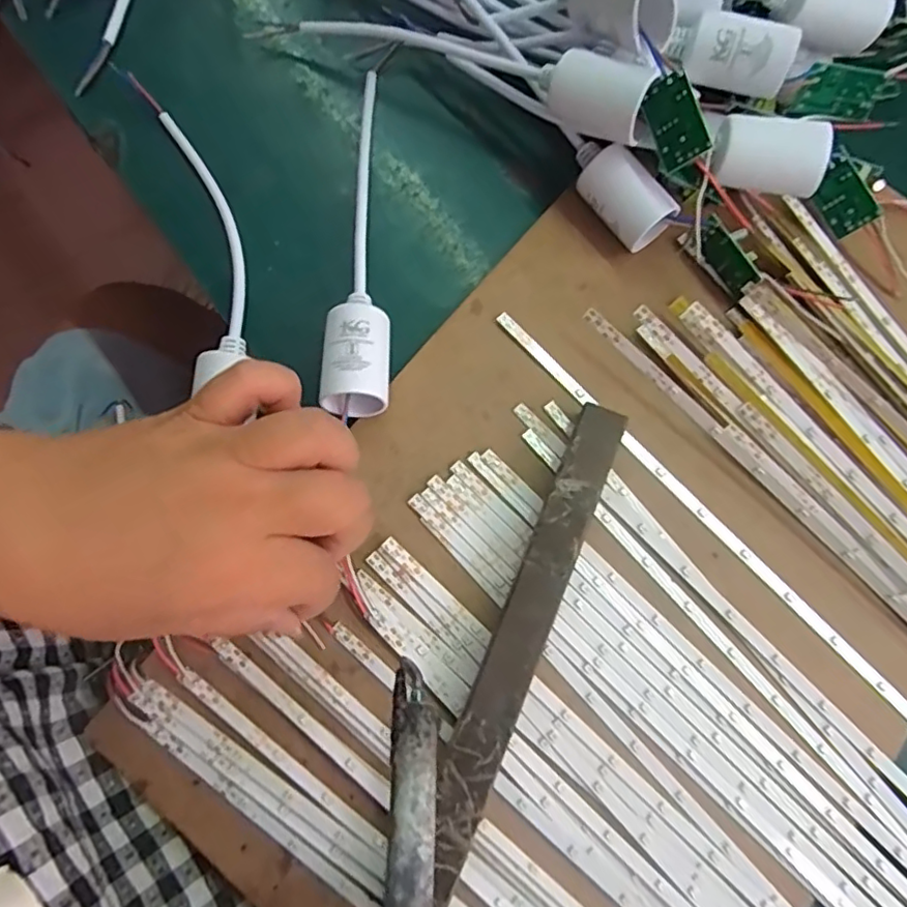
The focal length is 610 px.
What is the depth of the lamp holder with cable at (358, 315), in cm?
28.4
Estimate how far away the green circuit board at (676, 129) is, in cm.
25.7
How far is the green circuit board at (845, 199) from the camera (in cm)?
28.7
